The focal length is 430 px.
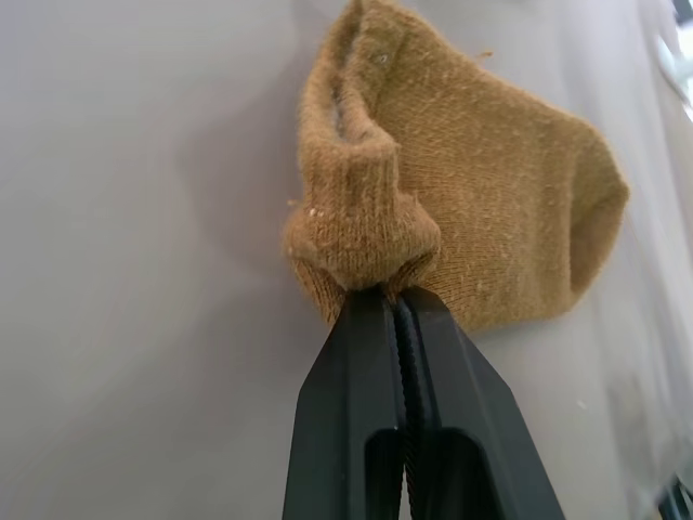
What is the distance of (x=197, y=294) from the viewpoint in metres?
0.086

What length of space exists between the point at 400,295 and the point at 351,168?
0.085ft

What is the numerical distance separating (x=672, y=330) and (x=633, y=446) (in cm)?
13.3

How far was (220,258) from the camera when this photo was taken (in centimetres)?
8.9

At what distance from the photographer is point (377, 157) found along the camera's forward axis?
0.245 feet

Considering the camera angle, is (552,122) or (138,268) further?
(552,122)

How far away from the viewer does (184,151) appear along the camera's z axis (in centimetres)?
9.0

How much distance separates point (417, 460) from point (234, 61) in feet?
0.306

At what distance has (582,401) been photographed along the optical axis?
7.54 inches

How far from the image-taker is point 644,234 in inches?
12.02

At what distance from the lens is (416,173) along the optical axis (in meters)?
0.113

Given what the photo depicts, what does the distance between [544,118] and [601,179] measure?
4.7 centimetres

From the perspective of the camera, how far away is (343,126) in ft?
0.287

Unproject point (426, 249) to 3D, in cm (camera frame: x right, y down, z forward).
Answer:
(1.6, -0.3, 8.5)

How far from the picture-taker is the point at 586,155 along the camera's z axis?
155 millimetres

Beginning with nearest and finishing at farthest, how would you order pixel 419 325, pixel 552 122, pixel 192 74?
pixel 419 325
pixel 192 74
pixel 552 122

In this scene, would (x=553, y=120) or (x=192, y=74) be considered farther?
(x=553, y=120)

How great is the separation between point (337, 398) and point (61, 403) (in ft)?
0.160

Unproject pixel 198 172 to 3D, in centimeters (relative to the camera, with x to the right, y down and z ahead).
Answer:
(-3.1, -1.9, 9.0)

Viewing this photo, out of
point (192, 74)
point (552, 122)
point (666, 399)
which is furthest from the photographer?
point (666, 399)

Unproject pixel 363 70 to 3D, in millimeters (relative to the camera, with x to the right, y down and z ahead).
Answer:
(4, -45, 99)

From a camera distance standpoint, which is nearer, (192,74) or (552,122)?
(192,74)
